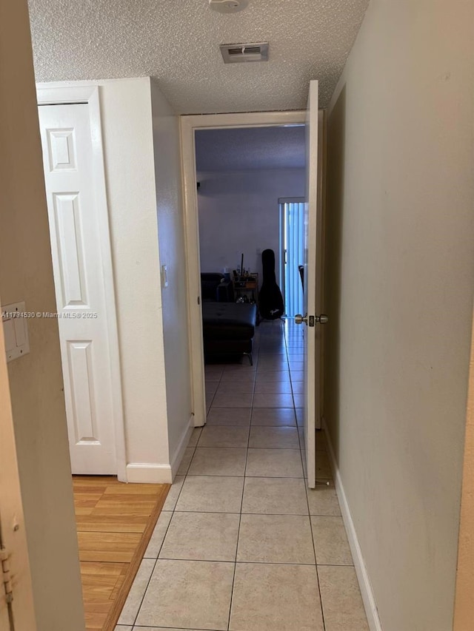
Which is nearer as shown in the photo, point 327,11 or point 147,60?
point 327,11

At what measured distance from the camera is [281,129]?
4.10m

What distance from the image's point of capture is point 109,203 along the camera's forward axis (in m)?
2.25

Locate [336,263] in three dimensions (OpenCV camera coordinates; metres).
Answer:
(0.56, -0.29, 2.42)

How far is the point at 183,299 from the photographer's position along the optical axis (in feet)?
9.60

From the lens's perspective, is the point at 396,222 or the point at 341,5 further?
the point at 341,5

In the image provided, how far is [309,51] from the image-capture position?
74.2 inches

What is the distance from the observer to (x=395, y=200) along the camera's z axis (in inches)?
48.4

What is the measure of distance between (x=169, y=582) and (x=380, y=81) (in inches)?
79.5

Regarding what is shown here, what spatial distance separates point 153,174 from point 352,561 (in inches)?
79.9

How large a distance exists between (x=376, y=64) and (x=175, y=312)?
173cm

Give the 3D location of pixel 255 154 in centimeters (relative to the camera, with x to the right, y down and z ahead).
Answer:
(23, -205, 550)

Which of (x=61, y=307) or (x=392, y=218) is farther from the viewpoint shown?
(x=61, y=307)

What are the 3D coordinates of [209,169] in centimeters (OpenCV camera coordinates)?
(-43, -226, 666)

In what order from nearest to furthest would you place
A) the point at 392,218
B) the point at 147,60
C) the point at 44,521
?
the point at 44,521, the point at 392,218, the point at 147,60

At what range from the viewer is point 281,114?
2768mm

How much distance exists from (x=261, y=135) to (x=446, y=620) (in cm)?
427

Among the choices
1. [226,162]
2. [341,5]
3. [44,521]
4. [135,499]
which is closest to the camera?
[44,521]

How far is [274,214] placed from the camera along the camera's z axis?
705 cm

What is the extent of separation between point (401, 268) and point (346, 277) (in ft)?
2.90

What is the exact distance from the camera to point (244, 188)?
7059 mm

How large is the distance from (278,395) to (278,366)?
861 mm

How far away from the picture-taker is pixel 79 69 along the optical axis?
203 centimetres
